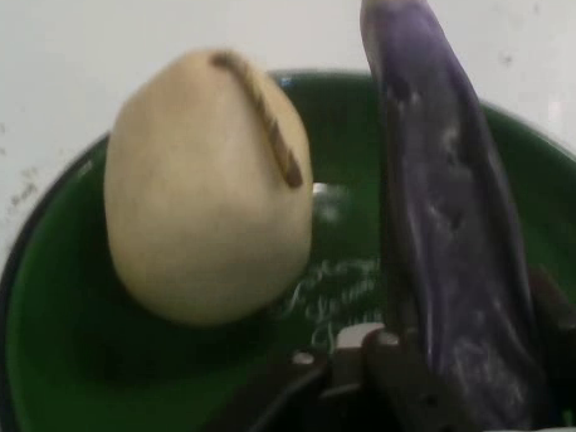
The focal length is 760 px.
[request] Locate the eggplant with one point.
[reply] (447,221)
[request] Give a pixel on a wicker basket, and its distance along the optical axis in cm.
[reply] There isn't a wicker basket in this view.
